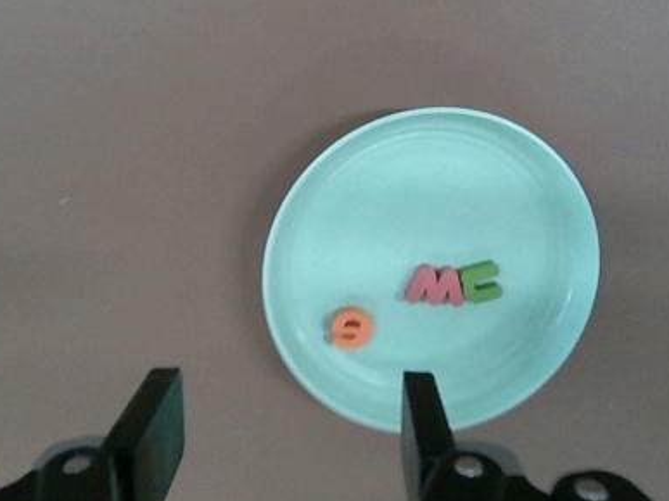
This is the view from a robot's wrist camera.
How far is the plate at <438, 180> laterally from where the fingertips are? -> Right: 71 millimeters
Find the gripper-frame vertical offset from the pointing axis to the plate at <438, 180>. -> Up: 22 millimeters
What is the forward (approach-axis) distance from the jaw tips to the plate at <438, 180>? -> 235 millimeters
